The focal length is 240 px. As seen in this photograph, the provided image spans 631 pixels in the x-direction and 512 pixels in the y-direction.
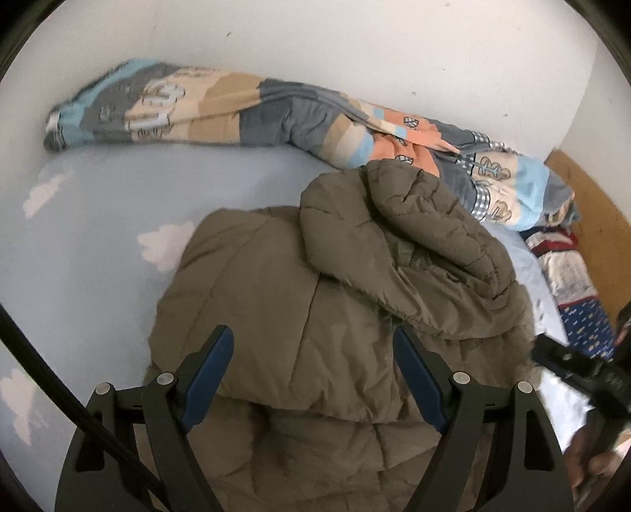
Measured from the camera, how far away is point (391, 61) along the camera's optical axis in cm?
62.2

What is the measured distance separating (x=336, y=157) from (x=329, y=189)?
27.5 centimetres

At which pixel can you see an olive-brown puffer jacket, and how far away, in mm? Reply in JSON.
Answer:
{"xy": [276, 299], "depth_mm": 171}

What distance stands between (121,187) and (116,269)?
0.189 metres

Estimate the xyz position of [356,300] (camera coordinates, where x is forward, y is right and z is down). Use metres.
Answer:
(0.187, 0.033, 0.029)

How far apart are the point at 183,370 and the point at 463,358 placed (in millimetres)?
214

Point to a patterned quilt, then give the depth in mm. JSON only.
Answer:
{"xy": [276, 114], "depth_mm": 415}

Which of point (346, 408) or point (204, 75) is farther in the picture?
point (204, 75)

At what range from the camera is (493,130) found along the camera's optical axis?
739mm

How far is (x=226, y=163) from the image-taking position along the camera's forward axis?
0.410m

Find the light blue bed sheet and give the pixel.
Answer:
(99, 236)

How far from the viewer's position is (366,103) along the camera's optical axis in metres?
0.531

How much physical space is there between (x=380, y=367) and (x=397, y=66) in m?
0.965

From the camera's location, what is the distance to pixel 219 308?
15.7 cm

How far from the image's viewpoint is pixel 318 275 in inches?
7.74

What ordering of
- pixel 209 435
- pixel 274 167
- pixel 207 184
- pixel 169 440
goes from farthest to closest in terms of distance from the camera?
pixel 274 167 → pixel 207 184 → pixel 209 435 → pixel 169 440

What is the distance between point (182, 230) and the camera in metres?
0.284

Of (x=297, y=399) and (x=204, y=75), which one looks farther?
(x=204, y=75)

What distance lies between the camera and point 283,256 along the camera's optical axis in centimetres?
20.1

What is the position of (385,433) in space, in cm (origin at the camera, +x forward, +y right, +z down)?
(13.5, 5.1, 12.0)

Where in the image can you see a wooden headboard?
(591, 220)
